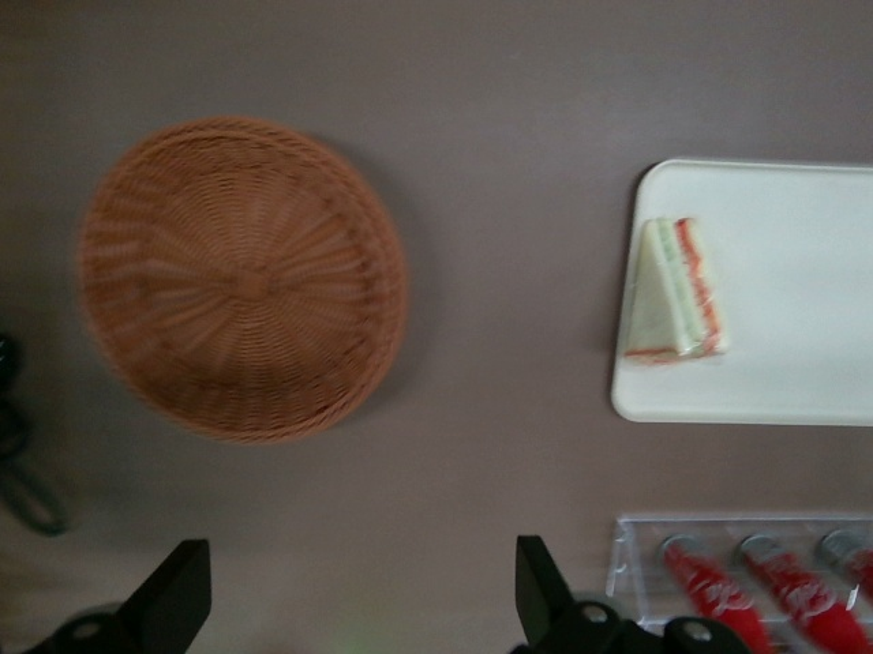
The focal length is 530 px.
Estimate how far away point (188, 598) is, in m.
0.127
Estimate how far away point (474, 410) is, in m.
0.561
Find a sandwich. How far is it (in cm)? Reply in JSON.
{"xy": [673, 292], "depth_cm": 48.7}
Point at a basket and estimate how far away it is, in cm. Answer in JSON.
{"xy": [242, 278], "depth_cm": 51.8}
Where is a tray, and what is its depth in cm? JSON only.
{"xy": [779, 367], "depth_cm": 55.8}
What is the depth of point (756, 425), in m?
0.575
